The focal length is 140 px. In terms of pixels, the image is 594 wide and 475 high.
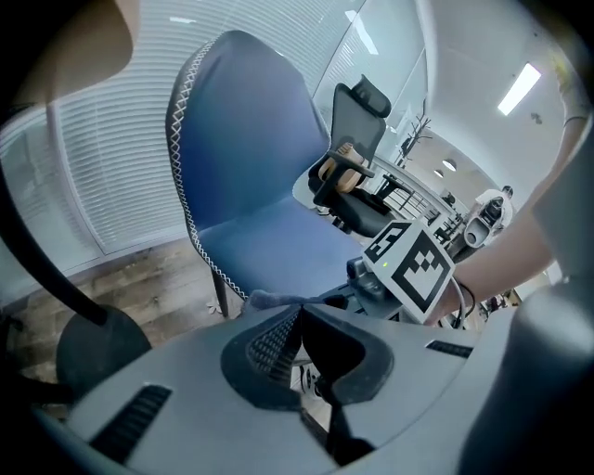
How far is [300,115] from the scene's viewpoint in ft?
0.978

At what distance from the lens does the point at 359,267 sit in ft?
0.502

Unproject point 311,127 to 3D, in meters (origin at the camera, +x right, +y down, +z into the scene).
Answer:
(0.038, -0.312, 0.341)

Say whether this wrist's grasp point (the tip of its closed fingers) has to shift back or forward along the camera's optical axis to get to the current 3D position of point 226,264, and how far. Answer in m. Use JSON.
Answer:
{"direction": "forward", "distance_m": 0.122}

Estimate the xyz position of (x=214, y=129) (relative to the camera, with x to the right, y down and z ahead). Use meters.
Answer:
(-0.121, -0.157, 0.157)

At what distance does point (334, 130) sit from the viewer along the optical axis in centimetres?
62.3

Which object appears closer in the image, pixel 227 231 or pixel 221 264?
pixel 221 264

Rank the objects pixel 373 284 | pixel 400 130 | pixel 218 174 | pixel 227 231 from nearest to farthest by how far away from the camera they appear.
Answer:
pixel 373 284 → pixel 218 174 → pixel 227 231 → pixel 400 130

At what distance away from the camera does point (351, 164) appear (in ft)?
1.462

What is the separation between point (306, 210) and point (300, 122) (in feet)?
0.873

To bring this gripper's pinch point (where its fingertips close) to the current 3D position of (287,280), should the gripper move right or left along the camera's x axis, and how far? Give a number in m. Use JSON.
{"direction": "left", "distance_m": 0.029}

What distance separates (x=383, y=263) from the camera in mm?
105

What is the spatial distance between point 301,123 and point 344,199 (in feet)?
1.225

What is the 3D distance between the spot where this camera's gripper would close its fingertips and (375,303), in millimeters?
62

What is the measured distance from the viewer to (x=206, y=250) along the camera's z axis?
234 millimetres

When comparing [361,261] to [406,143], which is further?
[406,143]

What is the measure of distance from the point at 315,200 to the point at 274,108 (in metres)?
0.474

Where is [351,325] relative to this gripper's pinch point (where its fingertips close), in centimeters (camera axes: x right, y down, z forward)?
(2.1, -0.6, -4.4)

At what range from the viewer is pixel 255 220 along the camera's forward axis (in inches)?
13.51

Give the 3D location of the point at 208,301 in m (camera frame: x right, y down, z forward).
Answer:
(-0.379, 0.277, 0.504)

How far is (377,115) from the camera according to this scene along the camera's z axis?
2.223 ft

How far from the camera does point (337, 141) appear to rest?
662 millimetres

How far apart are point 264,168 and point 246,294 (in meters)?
0.271

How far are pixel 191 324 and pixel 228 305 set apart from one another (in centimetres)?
17.0

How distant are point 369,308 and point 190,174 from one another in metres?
0.272

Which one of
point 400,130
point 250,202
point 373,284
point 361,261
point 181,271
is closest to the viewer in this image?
point 373,284

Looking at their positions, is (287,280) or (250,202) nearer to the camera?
(287,280)
